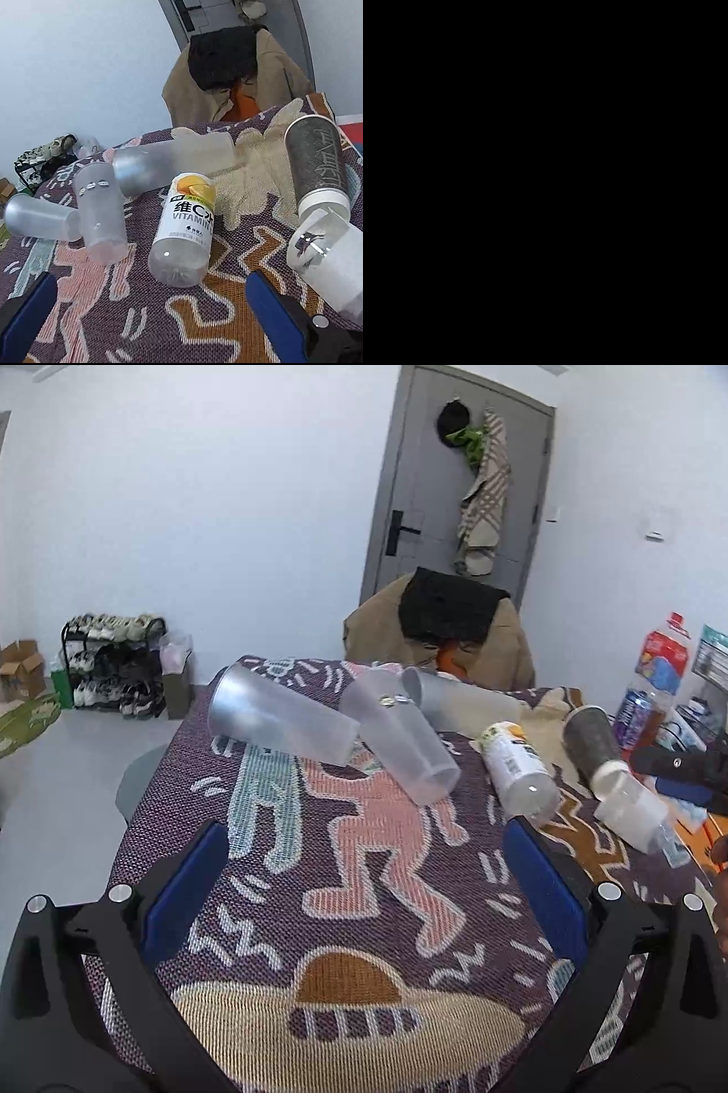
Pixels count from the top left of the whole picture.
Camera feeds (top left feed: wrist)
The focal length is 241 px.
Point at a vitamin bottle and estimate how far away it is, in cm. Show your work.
Location: (185, 229)
Edge pixels: (159, 223), (211, 237)
Apparent size = √((211 - 159)² + (237 - 223)²) = 54 px
Physical size ≈ 5.7 cm
Distance = focal length × physical size / apparent size = 241 × 5.7 / 54 = 25.4 cm
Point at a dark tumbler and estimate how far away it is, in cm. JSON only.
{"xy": [316, 170], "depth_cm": 20.9}
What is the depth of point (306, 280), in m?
0.18
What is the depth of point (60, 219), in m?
0.36
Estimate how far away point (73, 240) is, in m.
0.38
